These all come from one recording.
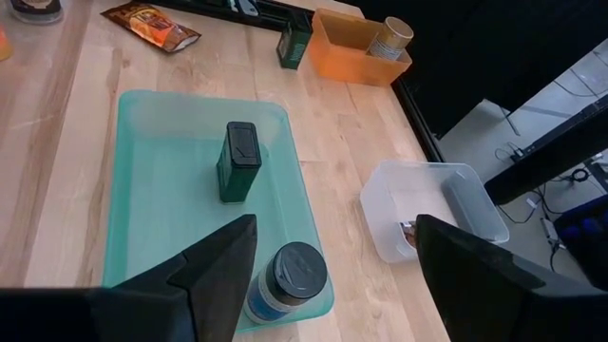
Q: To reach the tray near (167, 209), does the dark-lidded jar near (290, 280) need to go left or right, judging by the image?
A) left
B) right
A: A)
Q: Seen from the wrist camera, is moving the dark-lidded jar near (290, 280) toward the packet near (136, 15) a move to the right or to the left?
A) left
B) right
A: A)
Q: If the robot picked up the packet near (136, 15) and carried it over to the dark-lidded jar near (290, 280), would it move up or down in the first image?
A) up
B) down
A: B)
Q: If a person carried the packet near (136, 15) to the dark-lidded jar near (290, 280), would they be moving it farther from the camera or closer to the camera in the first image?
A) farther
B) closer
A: B)
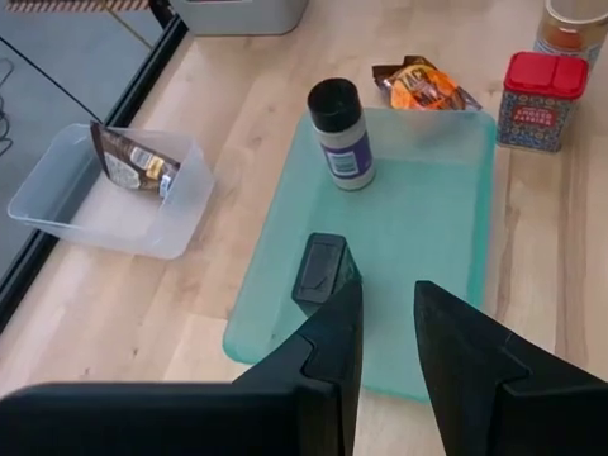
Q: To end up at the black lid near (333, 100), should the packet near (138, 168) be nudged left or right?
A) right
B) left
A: A)
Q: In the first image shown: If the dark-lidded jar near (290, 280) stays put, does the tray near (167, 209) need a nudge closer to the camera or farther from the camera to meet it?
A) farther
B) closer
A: B)
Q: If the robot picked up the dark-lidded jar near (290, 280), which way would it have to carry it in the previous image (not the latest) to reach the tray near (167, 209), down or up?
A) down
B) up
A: B)
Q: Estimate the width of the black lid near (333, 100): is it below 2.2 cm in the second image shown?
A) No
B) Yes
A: A)
